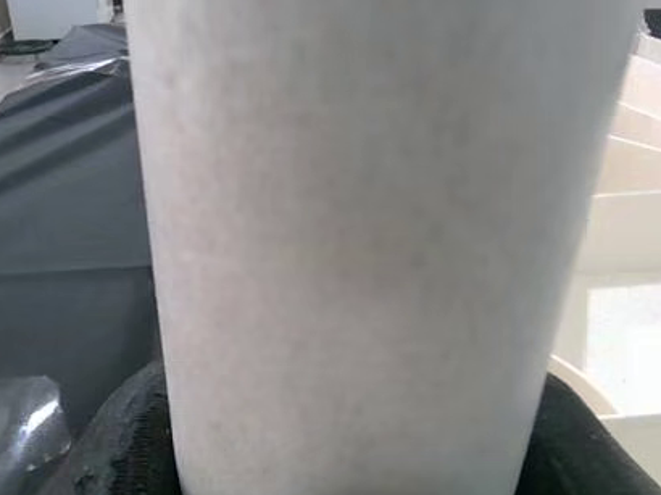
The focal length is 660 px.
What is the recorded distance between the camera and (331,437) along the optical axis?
5.4 centimetres

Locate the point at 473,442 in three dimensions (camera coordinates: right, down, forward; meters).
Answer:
(0.012, 0.017, 0.056)

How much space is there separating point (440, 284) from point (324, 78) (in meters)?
0.02

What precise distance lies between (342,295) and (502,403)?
18 mm

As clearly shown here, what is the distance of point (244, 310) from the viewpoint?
0.05 meters

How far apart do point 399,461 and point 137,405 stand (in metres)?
0.03

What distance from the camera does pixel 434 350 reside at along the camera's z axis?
52 mm

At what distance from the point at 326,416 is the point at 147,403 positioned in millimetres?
27

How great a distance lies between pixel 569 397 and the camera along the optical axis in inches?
2.91

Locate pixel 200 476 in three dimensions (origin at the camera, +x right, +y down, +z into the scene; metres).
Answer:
(-0.012, 0.022, 0.061)

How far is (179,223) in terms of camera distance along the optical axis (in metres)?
0.05

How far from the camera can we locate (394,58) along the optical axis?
0.05 m

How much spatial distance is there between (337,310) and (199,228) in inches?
0.51

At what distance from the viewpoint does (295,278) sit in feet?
0.17

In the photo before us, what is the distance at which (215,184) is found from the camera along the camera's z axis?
0.05 m

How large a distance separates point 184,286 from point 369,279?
16 millimetres

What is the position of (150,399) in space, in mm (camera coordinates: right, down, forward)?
(-20, 17, 72)

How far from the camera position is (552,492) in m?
0.06
